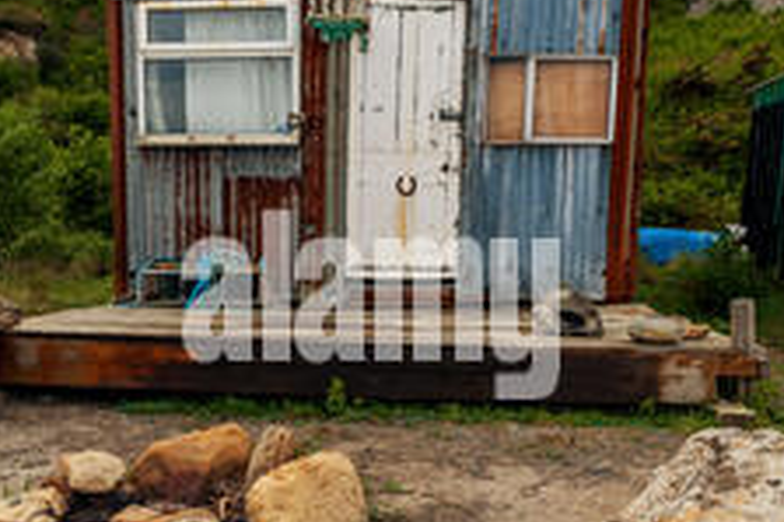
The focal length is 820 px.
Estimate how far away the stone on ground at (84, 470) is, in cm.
380.3
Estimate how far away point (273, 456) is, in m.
3.945
